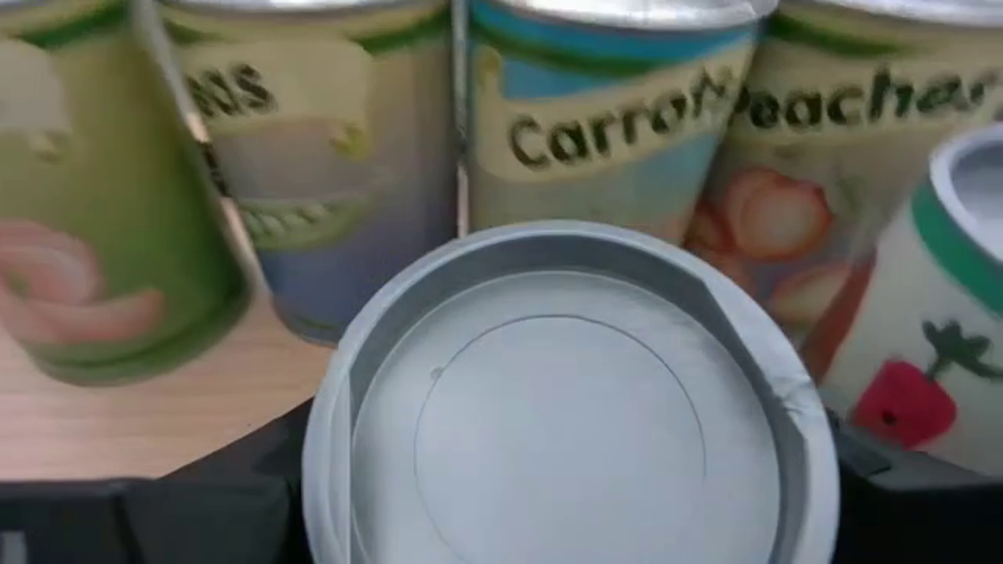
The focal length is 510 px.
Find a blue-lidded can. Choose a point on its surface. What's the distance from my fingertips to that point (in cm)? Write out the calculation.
Where the fingertips would meet: pixel (547, 371), depth ≈ 10.9 cm
Blue-lidded can: pixel (604, 91), depth ≈ 9.6 cm
Ahead = object depth - fingertip depth = 9.6 - 10.9 = -1.3 cm
Right of the fingertips ≈ 1.0 cm
Down from the fingertips ≈ -5.5 cm
Straight-line distance = sqrt(ahead^2 + right^2 + down^2) = sqrt((-1.3)^2 + 1.0^2 + (-5.5)^2) = 5.7 cm
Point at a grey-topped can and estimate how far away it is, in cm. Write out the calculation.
Pixel: (561, 368)
Edge pixels: (320, 392), (815, 392)
Size in pixels = 815 - 320 = 495 px
Actual size ≈ 6.8 cm
Distance = focal length * actual size / size in pixels = 510 * 6.8 / 495 = 7.0 cm
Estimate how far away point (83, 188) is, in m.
0.108
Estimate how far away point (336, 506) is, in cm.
6.2
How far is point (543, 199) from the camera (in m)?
0.117
